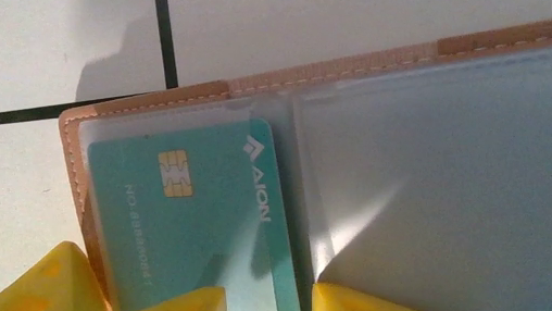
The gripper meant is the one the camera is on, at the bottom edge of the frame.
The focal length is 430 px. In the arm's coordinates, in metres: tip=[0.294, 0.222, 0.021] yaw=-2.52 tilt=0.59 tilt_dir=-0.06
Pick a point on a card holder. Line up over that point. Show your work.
Card holder: pixel (367, 66)
Where the gripper would land: (273, 302)
Offset right in the picture ≈ 0.019 m
Offset up in the picture ≈ 0.051 m
Picture right, in the arm's axes = (cos(yaw), sin(yaw)) = (cos(-2.52), sin(-2.52)) = (-0.813, -0.582)
Picture up, in the arm's axes = (-sin(yaw), cos(yaw)) = (0.582, -0.813)
Move = offset right · picture right + offset up · picture up = 0.019 · (-0.813, -0.582) + 0.051 · (0.582, -0.813) = (0.014, -0.053) m
New position = tip + move = (0.294, 0.222) + (0.014, -0.053) = (0.308, 0.169) m
Distance to move = √(0.014² + (-0.053)²) = 0.055 m
Lined up to begin with (within 0.02 m)? 0.055 ≥ 0.02, so no
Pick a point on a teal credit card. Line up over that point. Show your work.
Teal credit card: pixel (184, 210)
Where the gripper would land: (273, 302)
Offset right in the picture ≈ -0.022 m
Offset up in the picture ≈ 0.019 m
Picture right, in the arm's axes = (cos(yaw), sin(yaw)) = (cos(-2.52), sin(-2.52)) = (-0.813, -0.582)
Picture up, in the arm's axes = (-sin(yaw), cos(yaw)) = (0.582, -0.813)
Move = offset right · picture right + offset up · picture up = -0.022 · (-0.813, -0.582) + 0.019 · (0.582, -0.813) = (0.029, -0.003) m
New position = tip + move = (0.294, 0.222) + (0.029, -0.003) = (0.323, 0.219) m
Distance to move = √(0.029² + (-0.003)²) = 0.029 m
Lined up to begin with (within 0.02 m)? 0.029 ≥ 0.02, so no
